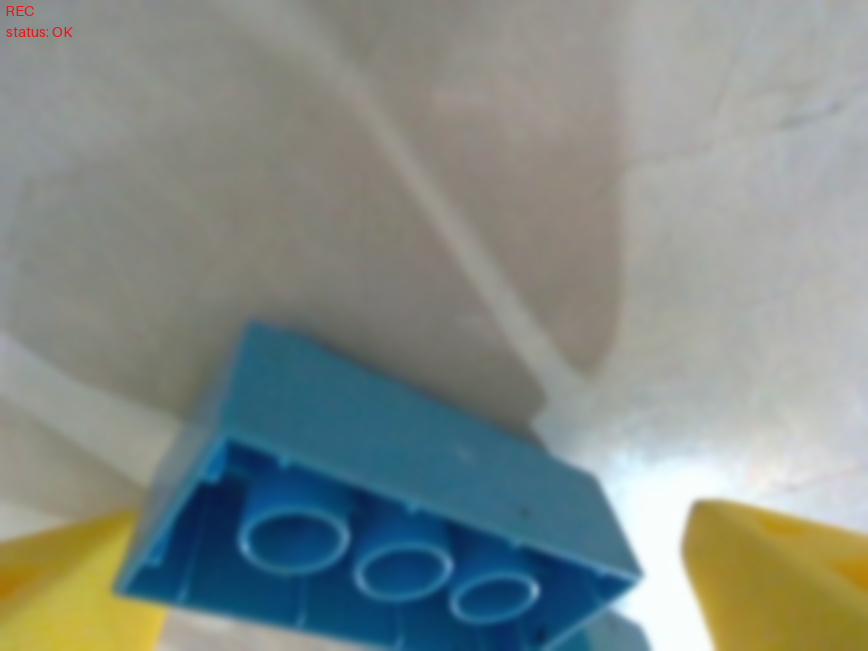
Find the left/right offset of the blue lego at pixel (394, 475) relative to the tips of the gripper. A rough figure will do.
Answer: Left by 5 mm
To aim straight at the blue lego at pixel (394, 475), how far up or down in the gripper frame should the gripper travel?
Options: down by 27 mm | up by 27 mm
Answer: up by 27 mm
